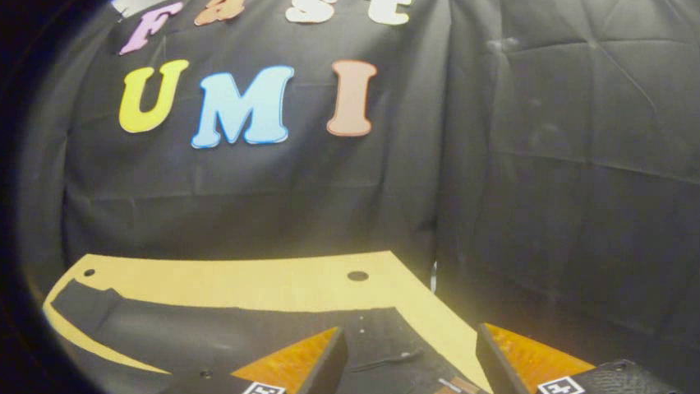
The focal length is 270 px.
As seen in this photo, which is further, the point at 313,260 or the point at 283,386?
the point at 313,260

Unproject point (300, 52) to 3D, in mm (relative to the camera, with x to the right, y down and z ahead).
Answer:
(-202, -557, 779)

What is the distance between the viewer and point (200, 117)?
2.257ft

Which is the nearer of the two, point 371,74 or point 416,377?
point 416,377

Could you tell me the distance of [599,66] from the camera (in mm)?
349

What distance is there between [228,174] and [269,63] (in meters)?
0.42

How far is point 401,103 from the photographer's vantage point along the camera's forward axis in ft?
2.90

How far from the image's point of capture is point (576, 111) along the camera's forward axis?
0.44 meters

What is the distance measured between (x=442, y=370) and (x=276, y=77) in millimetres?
932

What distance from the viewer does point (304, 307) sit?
46.5 cm

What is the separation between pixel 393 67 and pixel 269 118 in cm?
49.9

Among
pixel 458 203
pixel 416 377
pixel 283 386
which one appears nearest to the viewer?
pixel 283 386

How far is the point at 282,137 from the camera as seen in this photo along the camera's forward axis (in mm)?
780

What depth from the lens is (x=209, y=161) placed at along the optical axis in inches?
28.53

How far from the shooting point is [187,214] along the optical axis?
71.6 centimetres

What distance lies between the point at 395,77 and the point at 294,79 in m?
0.37

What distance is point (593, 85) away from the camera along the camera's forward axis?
379 millimetres

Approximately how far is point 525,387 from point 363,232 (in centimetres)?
84.6

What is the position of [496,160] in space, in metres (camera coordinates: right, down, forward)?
(0.426, -0.128, 0.687)

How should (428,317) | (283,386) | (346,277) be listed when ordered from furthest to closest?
(346,277), (428,317), (283,386)

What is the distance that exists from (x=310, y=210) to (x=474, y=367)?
67.1 cm

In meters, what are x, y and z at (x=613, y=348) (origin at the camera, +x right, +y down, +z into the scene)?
(0.584, 0.411, 0.275)
